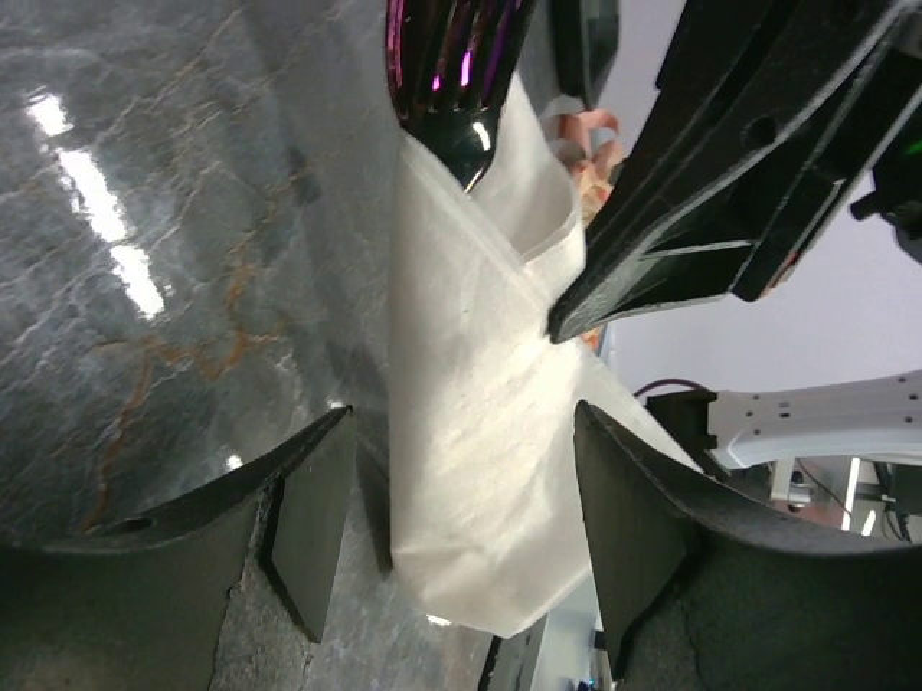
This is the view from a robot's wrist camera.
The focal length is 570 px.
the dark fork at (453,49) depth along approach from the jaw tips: 0.046 meters
